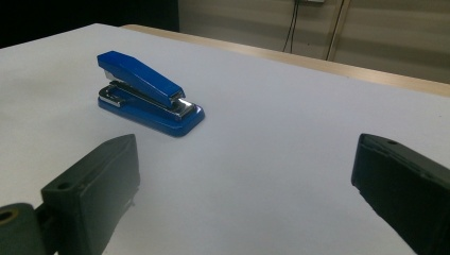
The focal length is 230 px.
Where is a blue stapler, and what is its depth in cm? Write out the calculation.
Position in the image: (141, 96)
Endpoints: (136, 121), (157, 72)
Span in the image = √((157 - 136)² + (121 - 72)²) = 53 px
True span ≈ 5.8 cm
Depth = focal length · true span / span in the image = 230 · 5.8 / 53 = 25.2 cm
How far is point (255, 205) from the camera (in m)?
0.174
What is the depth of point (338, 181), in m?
0.191
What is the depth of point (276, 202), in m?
0.176
